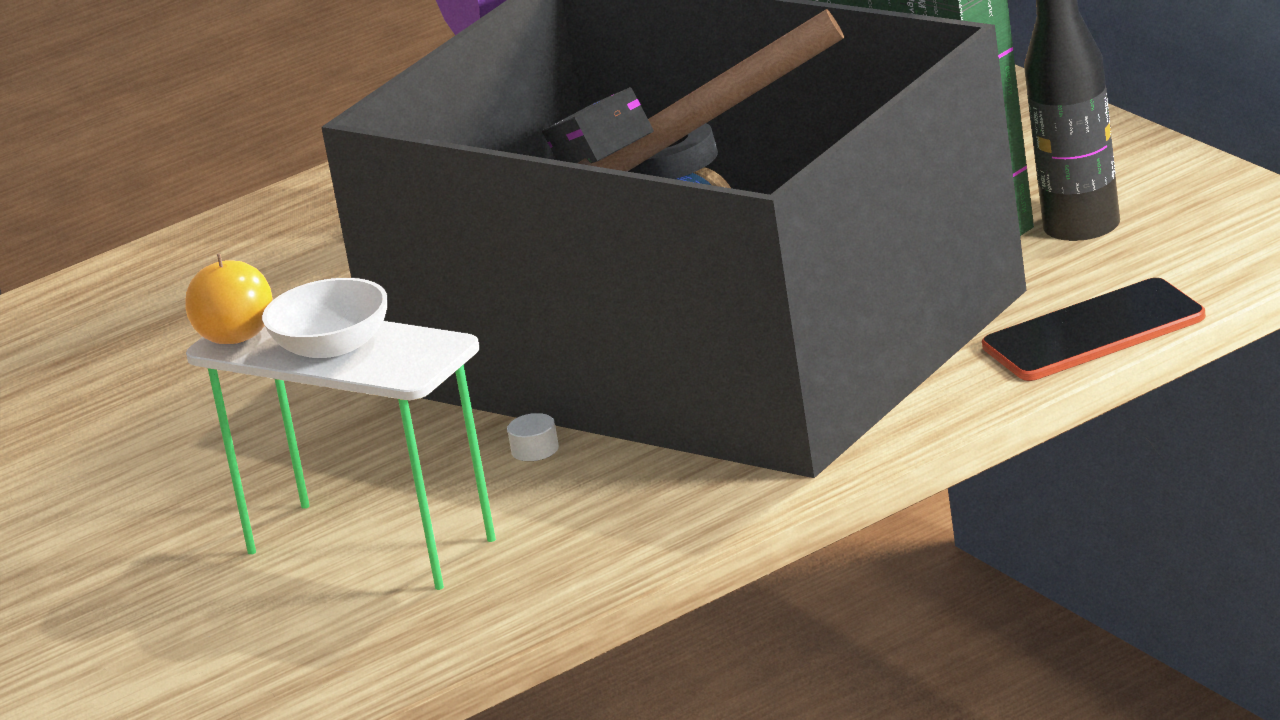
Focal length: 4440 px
What's the depth of the cylinder at (533, 437) in this frame? Tell me briefly.
=> That's 3.21 m.
From this vantage point, how far off is the bowl at (326, 316)? Tell me briefly.
=> Approximately 3.10 m.
What's the depth to the box at (599, 129)? Tell me briefly.
=> The camera is 3.25 m from the box at (599, 129).
Need depth of the phone at (1093, 329) from the camera. Tell me briefly.
=> It's roughly 3.26 m from the lens.
Which has the larger distance to the camera, the spot at (311, 151) or the spot at (701, 200)? Tell me briefly.
=> It's the spot at (311, 151).
The box at (599, 129) and the cylinder at (533, 437): distance? Tell me briefly.
=> Looks like 0.23 m.
